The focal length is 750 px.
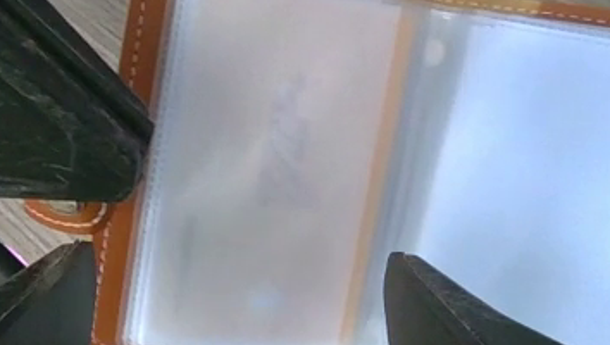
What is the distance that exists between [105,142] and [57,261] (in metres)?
0.02

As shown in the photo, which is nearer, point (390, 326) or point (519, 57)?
point (390, 326)

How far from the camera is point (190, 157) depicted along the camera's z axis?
0.17 m

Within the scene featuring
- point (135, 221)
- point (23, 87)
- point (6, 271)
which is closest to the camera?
point (23, 87)

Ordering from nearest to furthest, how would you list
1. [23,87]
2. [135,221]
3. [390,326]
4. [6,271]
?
[23,87] → [390,326] → [135,221] → [6,271]

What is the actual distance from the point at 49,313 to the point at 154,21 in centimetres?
7.4

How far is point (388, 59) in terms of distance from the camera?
0.612 ft

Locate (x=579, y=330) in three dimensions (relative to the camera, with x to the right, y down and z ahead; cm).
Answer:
(6.3, 3.7, 17.7)

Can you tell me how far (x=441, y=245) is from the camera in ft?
0.61

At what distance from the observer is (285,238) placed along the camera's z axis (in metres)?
0.19

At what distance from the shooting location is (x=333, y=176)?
0.616 ft

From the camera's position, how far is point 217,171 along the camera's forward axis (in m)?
0.18

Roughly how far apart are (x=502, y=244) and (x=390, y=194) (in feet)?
0.10

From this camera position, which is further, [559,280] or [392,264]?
[559,280]

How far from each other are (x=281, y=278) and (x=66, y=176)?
73 millimetres

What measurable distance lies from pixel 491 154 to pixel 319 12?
0.05 m

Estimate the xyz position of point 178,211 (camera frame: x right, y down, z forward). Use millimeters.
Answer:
(-30, 9, 174)

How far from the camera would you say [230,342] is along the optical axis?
0.18 metres

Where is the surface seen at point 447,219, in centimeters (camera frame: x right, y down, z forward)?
(3.5, 1.2, 18.7)

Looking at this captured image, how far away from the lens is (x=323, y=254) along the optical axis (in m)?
0.19

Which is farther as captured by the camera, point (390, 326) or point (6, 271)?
point (6, 271)

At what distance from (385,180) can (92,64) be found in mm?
88

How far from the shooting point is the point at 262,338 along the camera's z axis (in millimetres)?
189
